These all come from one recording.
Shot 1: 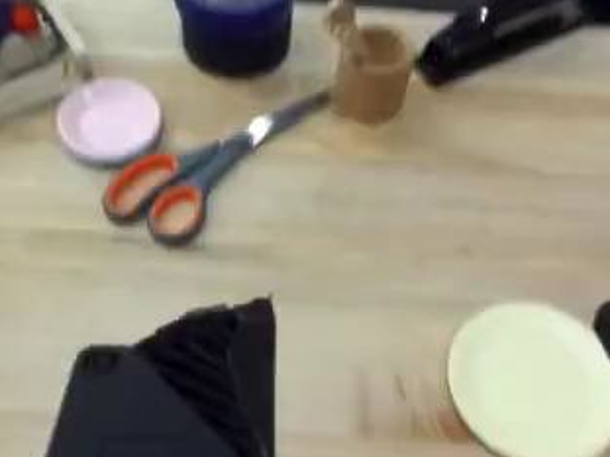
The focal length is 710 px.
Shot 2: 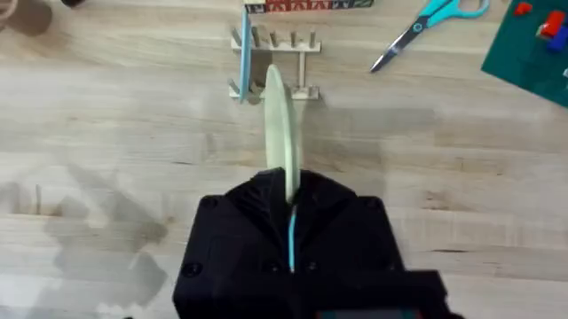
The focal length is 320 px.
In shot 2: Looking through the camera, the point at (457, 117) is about 18.3 in away.
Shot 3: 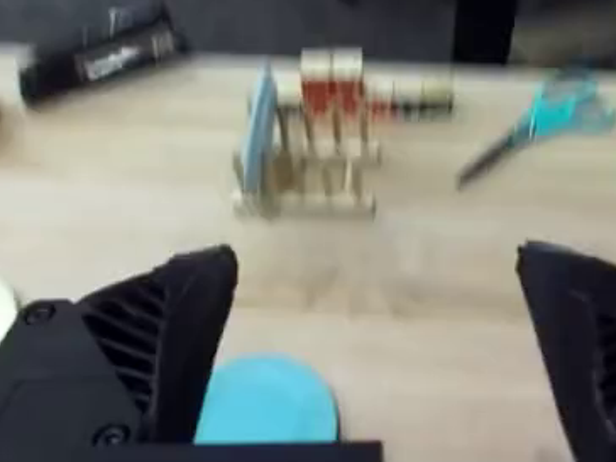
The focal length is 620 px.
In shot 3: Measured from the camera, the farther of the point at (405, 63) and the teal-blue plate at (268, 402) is the point at (405, 63).
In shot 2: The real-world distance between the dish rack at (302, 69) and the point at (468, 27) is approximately 9.7 in.
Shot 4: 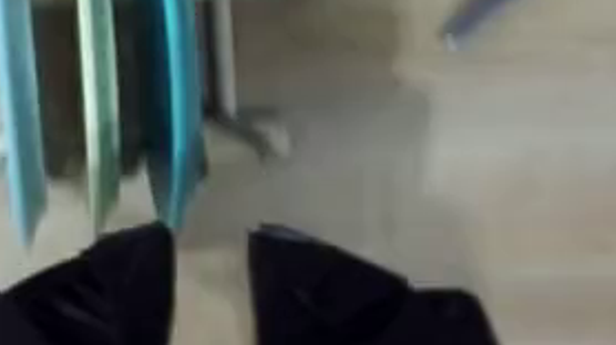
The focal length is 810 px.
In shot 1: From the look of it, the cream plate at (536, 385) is 18.8 in from the camera.
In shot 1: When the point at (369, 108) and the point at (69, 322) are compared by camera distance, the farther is the point at (369, 108).
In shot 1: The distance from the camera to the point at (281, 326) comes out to 19.1 in.
